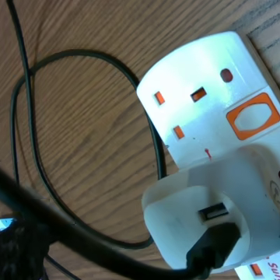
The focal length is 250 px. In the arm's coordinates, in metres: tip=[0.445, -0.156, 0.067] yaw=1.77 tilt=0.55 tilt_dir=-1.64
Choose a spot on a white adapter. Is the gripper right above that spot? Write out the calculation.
White adapter: at (213, 194)
Going straight down, the gripper lands at: (190, 211)
Offset right in the image ≈ 0.009 m
Offset up in the image ≈ 0.011 m
Image right, in the arm's axes = (cos(yaw), sin(yaw)) = (cos(1.77), sin(1.77)) = (-0.198, 0.980)
Image up, in the arm's axes = (-sin(yaw), cos(yaw)) = (-0.980, -0.198)
Move = offset right × image right + offset up × image up = 0.009 × (-0.198, 0.980) + 0.011 × (-0.980, -0.198) = (-0.013, 0.007) m
Target = tip + move = (0.445, -0.156) + (-0.013, 0.007) = (0.432, -0.149) m
Length of the move = √((-0.013)² + 0.007²) = 0.015 m
Lined up (within 0.02 m)? 0.015 < 0.02, so yes
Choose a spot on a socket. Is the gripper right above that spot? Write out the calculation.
Socket: at (206, 85)
Going straight down, the gripper lands at: (190, 211)
Offset right in the image ≈ -0.009 m (measured parallel to the ground, though from here the point appears right of the landing spot)
Offset up in the image ≈ 0.051 m
Image right, in the arm's axes = (cos(yaw), sin(yaw)) = (cos(1.77), sin(1.77)) = (-0.198, 0.980)
Image up, in the arm's axes = (-sin(yaw), cos(yaw)) = (-0.980, -0.198)
Move = offset right × image right + offset up × image up = -0.009 × (-0.198, 0.980) + 0.051 × (-0.980, -0.198) = (-0.048, -0.019) m
Target = tip + move = (0.445, -0.156) + (-0.048, -0.019) = (0.397, -0.175) m
Length of the move = √((-0.048)² + (-0.019)²) = 0.052 m
Lined up (within 0.02 m)? 0.052 ≥ 0.02, so no
